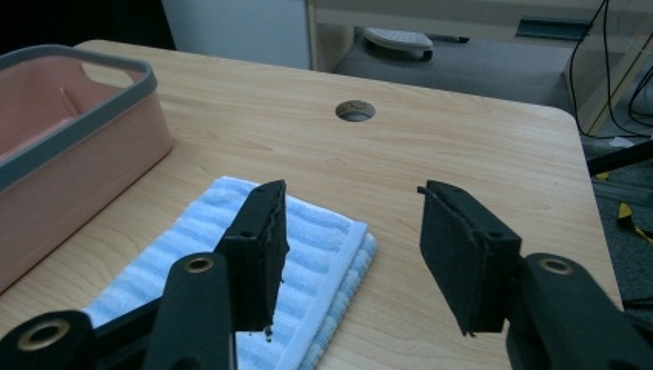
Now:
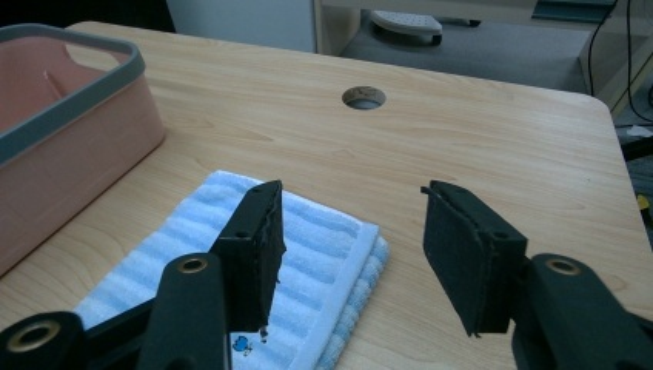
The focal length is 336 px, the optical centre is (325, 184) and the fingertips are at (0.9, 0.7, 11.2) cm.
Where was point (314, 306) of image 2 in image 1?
[310, 293]
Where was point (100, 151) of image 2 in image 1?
[116, 159]
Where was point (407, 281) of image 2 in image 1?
[392, 272]
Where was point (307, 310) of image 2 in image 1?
[304, 296]
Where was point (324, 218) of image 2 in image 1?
[319, 217]
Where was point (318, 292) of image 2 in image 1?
[313, 280]
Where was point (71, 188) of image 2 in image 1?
[90, 193]
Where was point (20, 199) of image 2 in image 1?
[47, 201]
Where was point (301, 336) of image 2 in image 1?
[298, 318]
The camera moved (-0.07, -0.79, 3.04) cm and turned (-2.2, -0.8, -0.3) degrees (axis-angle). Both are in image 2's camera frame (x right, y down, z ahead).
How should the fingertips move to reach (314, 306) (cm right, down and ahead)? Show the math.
Same point in image 1: (310, 293)
Lens distortion: small
Corrected for the turn = (310, 293) rotated by (2.2, 0.8, 0.3) degrees = (314, 279)
Disparity in y = 279 − 306 = -27 px
Pixels from centre = 279 − 184 = 95 px
Depth = (focal length × move down − pixels from centre × move ahead) ÷ disparity = (336 × (-0.79) − 95 × 3.04) ÷ (-27) = (-265.44 − 288.8) ÷ (-27) = -554.24 ÷ (-27) = 20.5 cm
Right of the camera = (x − centre x) × depth ÷ focal length = (314 − 325) × 20.5 ÷ 336 = -0.7 cm
Down from the camera = (y − centre y) × depth ÷ focal length = (306 − 184) × 20.5 ÷ 336 = 7.4 cm
From the fingertips = (right, down, depth) − fingertips = (-0.7, 7.4, 20.5) − (0.9, 0.7, 11.2) = (-1.6, 6.7, 9.3) cm
Between the fingers? no
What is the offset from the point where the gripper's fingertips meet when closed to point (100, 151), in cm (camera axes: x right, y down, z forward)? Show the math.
Same point in image 1: (116, 159)
Lens distortion: small
Corrected for the turn = (116, 159) rotated by (2.2, 0.8, 0.3) degrees = (122, 145)
Disparity in x = 122 − 100 = 22 px
Pixels from centre = 122 − 325 = -203 px
Depth = (focal length × move right − pixels from centre × move ahead) ÷ disparity = (336 × (-0.07) − (-203) × 3.04) ÷ 22 = (-23.52 − (-617.12)) ÷ 22 = 593.6 ÷ 22 = 27.0 cm
Right of the camera ≈ -18.3 cm
Down from the camera ≈ -2.7 cm
From the fingertips = (right, down, depth) − fingertips = (-18.3, -2.7, 27.0) − (0.9, 0.7, 11.2) = (-19.2, -3.4, 15.8) cm
Between the fingers? no
